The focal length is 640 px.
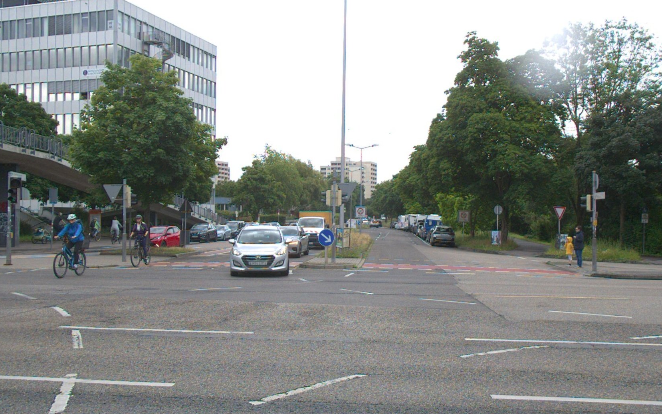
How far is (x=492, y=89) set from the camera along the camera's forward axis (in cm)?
4423

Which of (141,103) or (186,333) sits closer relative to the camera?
(186,333)

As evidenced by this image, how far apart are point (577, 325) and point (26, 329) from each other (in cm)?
773

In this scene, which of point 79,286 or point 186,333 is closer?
point 186,333

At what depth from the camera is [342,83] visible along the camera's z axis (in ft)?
102

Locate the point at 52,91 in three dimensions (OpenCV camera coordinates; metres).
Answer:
(-33.96, -13.41, 79.62)

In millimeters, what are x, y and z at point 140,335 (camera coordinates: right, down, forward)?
(-2429, 1567, 8272)

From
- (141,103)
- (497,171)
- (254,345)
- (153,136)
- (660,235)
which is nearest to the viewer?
(254,345)

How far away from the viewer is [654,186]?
4120 cm

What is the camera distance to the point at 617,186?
37.4 m

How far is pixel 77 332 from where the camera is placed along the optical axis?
8538mm

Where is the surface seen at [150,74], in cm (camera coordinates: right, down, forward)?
(-874, -612, 3161)

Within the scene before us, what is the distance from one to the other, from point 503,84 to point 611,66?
22.7 ft

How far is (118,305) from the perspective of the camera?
11.5m

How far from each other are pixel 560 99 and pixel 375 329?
3912cm

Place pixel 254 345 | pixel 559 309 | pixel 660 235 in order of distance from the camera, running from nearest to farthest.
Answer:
pixel 254 345, pixel 559 309, pixel 660 235

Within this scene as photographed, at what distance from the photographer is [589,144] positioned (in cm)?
3926

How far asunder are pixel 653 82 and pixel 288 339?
4144cm

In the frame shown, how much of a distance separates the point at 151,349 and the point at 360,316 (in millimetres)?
3793

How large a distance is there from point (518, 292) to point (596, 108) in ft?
112

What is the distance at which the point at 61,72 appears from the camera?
79057 millimetres

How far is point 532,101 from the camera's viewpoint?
1726 inches

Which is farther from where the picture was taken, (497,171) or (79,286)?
(497,171)
